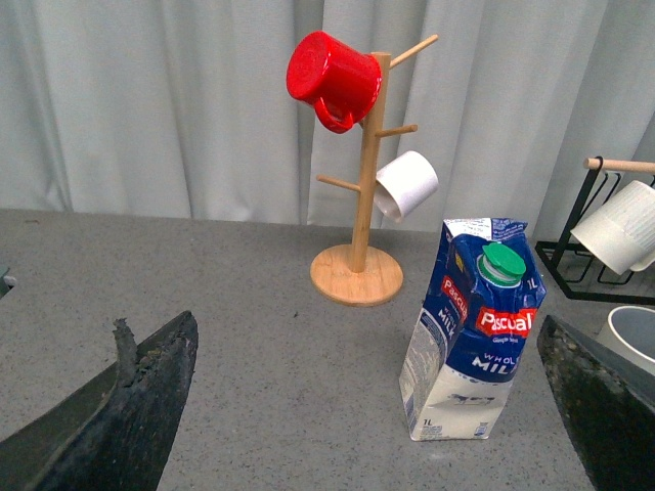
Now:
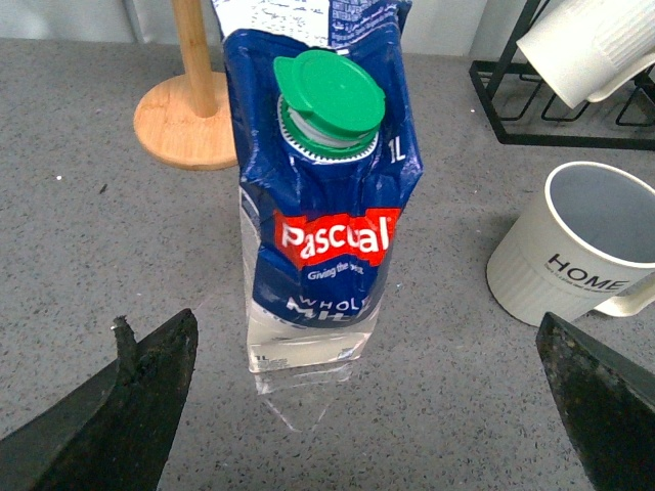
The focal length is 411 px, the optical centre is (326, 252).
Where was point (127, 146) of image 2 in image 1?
[306, 289]
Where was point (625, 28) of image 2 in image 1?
[646, 225]
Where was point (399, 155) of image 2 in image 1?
[534, 285]
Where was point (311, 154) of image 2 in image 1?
[495, 283]
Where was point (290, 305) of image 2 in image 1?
[474, 362]
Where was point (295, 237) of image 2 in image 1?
[490, 319]
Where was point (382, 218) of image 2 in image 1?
[528, 313]
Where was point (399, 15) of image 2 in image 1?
[522, 228]
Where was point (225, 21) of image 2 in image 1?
[452, 231]
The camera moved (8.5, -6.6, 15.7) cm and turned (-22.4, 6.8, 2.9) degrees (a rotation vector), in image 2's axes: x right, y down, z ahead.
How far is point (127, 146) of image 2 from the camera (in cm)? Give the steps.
Same point in image 1: (306, 289)
Lens distortion: small
With the camera's turn undone = (306, 289) rotated by (22.4, -6.8, -2.9) degrees = (252, 126)
Parallax in x = 252 - 127 = 125 px
Pixels from centre = 252 - 326 = -74 px
Depth = (focal length * move right - pixels from centre * move ahead) / parallax = (411 * 8.5 - (-74) * 15.7) / 125 = (3493.5 - (-1161.8)) / 125 = 4655.3 / 125 = 37.2 cm
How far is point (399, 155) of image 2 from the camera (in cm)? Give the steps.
Same point in image 1: (534, 285)
Lens distortion: small
With the camera's turn undone = (534, 285) rotated by (22.4, -6.8, -2.9) degrees = (481, 113)
Parallax in x = 481 - 399 = 82 px
Pixels from centre = 481 - 326 = 155 px
Depth = (focal length * move right - pixels from centre * move ahead) / parallax = (411 * 8.5 - 155 * 15.7) / 82 = (3493.5 - 2433.5) / 82 = 1060 / 82 = 12.9 cm
